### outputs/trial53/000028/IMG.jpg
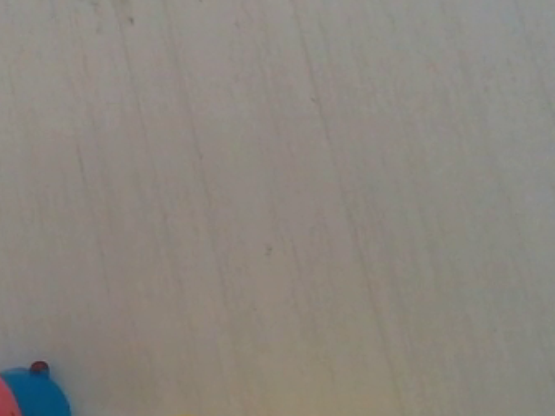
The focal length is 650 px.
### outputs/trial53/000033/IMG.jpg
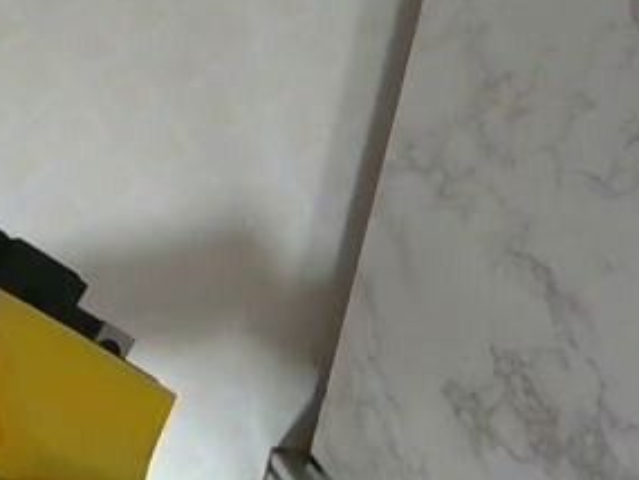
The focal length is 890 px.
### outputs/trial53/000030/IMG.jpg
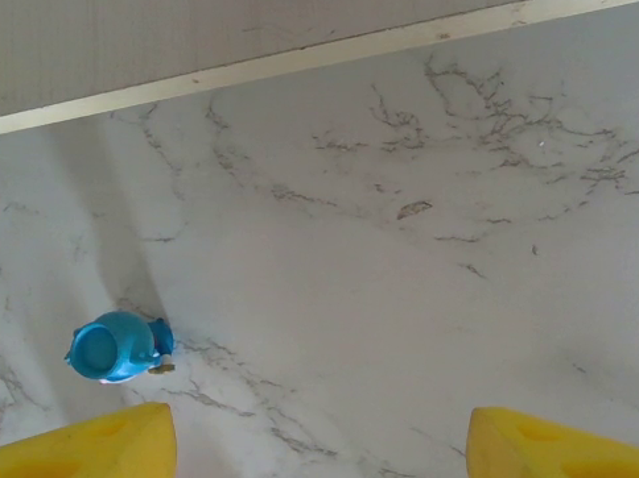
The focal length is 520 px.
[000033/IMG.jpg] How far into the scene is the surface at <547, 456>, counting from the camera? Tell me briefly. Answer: Roughly 0.462 m from the viewpoint.
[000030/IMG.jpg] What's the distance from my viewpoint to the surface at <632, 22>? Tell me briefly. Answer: Around 0.191 m.
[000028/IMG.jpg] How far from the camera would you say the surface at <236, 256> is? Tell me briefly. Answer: Looks like 0.106 m.
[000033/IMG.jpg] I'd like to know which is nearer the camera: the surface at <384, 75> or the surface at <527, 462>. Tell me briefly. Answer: The surface at <527, 462> is nearer.
